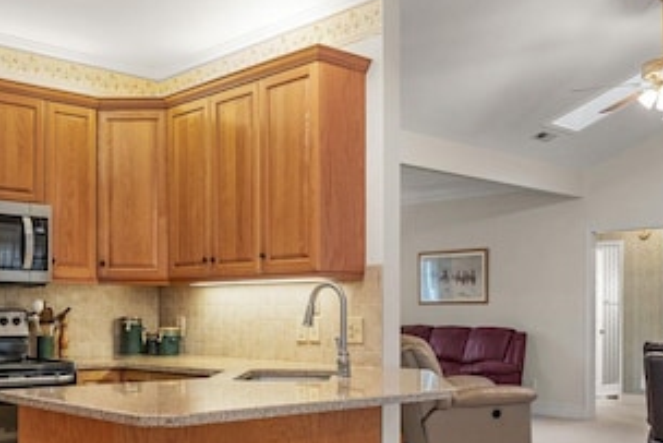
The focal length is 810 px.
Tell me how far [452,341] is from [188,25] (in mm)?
5935

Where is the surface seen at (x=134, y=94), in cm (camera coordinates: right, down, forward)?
(-127, -80, 530)

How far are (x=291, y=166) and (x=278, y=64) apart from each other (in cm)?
52

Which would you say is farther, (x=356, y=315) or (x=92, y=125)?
(x=92, y=125)

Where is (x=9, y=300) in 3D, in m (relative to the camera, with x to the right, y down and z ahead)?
(-1.86, 0.46, 4.62)

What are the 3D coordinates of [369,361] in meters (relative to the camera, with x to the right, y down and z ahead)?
(0.18, 0.68, 3.87)

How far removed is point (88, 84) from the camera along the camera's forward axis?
510 centimetres

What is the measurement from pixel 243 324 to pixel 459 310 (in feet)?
18.8

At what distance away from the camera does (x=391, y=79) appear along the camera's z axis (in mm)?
4048

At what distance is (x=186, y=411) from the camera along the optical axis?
2005 mm

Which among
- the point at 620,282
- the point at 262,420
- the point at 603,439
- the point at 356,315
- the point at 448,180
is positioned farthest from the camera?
the point at 620,282

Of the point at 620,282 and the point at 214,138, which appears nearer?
the point at 214,138

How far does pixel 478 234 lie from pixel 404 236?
46.8 inches

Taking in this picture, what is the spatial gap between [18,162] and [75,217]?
17.4 inches

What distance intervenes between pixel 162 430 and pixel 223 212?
2303 millimetres

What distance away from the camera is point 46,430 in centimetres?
245

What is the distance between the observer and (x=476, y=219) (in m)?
9.99

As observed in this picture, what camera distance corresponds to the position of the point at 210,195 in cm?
453

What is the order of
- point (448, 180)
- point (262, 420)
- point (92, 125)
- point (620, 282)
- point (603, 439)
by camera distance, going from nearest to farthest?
point (262, 420)
point (92, 125)
point (603, 439)
point (448, 180)
point (620, 282)

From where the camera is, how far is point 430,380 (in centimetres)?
298

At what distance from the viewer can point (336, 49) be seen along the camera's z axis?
13.5 ft

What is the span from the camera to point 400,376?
313 cm

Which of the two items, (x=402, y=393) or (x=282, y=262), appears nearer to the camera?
(x=402, y=393)
